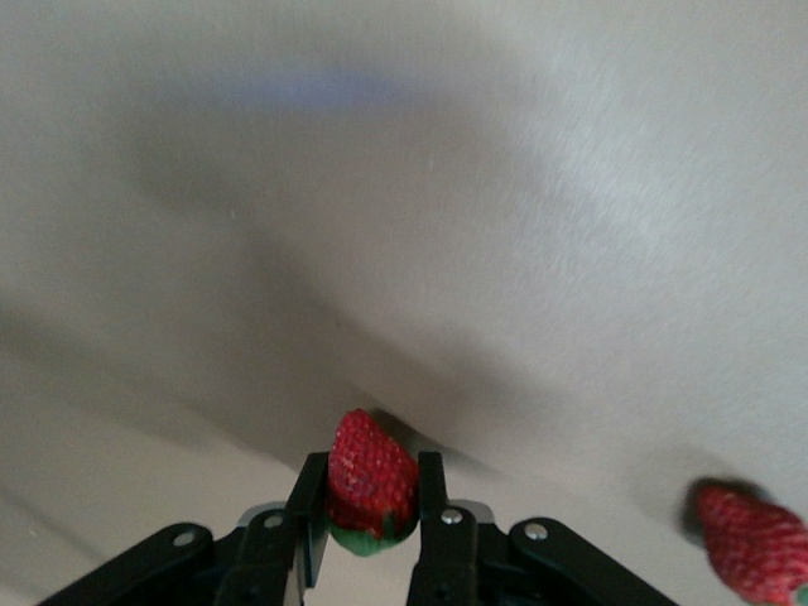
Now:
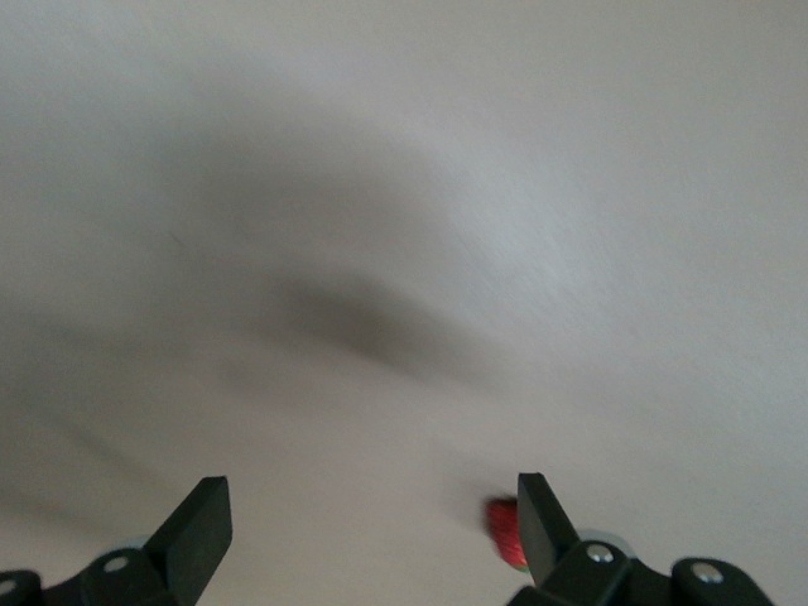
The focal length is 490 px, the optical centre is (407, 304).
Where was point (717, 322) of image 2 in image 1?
out of view
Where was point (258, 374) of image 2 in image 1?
[341, 211]
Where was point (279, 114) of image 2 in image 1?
out of view
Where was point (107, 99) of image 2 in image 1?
out of view
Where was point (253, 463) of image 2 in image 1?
[310, 375]
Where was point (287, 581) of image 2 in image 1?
[340, 564]
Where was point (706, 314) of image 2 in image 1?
out of view
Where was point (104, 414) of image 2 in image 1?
[55, 254]
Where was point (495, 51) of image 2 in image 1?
out of view
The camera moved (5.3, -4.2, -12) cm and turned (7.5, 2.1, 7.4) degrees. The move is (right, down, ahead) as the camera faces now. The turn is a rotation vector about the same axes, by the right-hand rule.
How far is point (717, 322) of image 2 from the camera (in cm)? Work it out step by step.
In image 1: out of view, so can't triangulate
Depth by eye ≈ 25.2 cm
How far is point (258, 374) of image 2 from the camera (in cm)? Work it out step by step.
In image 1: (341, 211)
Lens distortion: small
With the camera's turn undone = (341, 211) rotated by (-7.5, -2.1, -7.4) degrees = (317, 286)
Shift in y = 286 − 374 = -88 px
Pixels from centre = 286 − 304 = -18 px
Depth = (focal length × move down − pixels from centre × move ahead) ÷ shift = (490 × (-4.2) − (-18) × (-12)) ÷ (-88) = (-2058 − 216) ÷ (-88) = -2274 ÷ (-88) = 25.8 cm
